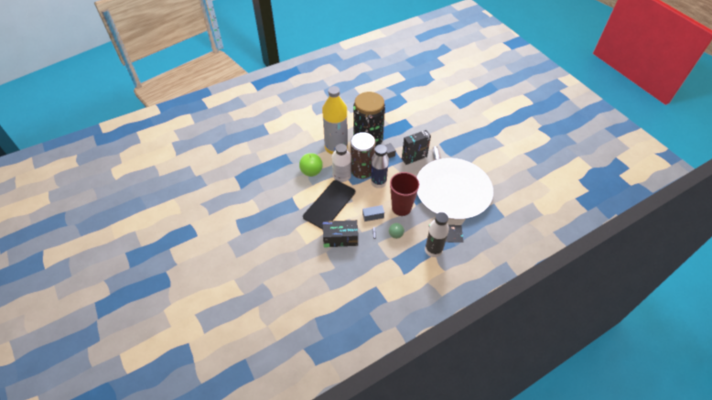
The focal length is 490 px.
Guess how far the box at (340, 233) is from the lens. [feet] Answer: 3.9
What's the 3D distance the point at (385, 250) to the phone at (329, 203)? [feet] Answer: 0.7
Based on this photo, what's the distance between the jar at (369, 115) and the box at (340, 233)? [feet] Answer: 1.1
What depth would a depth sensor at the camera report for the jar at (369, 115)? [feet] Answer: 4.3
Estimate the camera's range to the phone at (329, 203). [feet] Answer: 4.3
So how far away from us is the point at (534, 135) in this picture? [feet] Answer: 4.8
